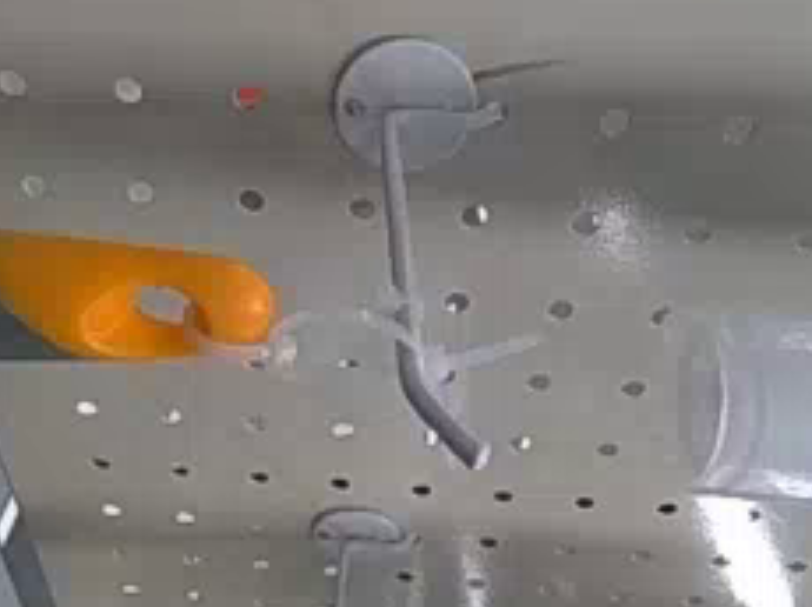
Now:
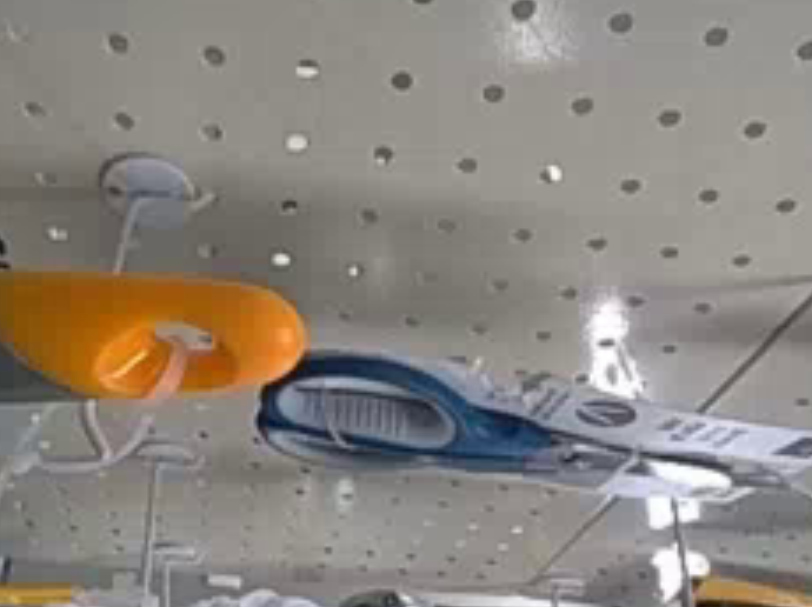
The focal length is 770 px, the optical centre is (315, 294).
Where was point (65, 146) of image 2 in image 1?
[282, 502]
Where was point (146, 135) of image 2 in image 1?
[359, 493]
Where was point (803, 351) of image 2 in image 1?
out of view
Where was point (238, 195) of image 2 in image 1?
[440, 535]
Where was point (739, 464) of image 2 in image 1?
out of view
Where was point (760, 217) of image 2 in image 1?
out of view
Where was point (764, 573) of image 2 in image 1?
out of view
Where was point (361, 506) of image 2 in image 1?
out of view
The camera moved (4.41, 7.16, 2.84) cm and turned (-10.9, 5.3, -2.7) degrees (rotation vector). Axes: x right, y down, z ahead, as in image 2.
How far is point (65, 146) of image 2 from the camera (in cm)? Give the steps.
Same point in image 1: (282, 502)
Lens distortion: small
With the camera's turn undone = (282, 502) rotated by (10.9, -5.3, 2.7) degrees = (206, 348)
Disparity in y = 348 - 146 = 202 px
Pixels from centre = 348 - 294 = 54 px
Depth = (focal length * move down - pixels from centre * move ahead) / disparity = (770 * 7.16 - 54 * 2.84) / 202 = (5513.2 - 153.36) / 202 = 5359.84 / 202 = 26.5 cm
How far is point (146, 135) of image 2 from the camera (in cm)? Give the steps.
Same point in image 1: (359, 493)
Lens distortion: small
With the camera's turn undone = (359, 493) rotated by (10.9, -5.3, 2.7) degrees = (282, 342)
Disparity in y = 342 - 135 = 207 px
Pixels from centre = 342 - 294 = 48 px
Depth = (focal length * move down - pixels from centre * move ahead) / disparity = (770 * 7.16 - 48 * 2.84) / 207 = (5513.2 - 136.32) / 207 = 5376.88 / 207 = 26.0 cm
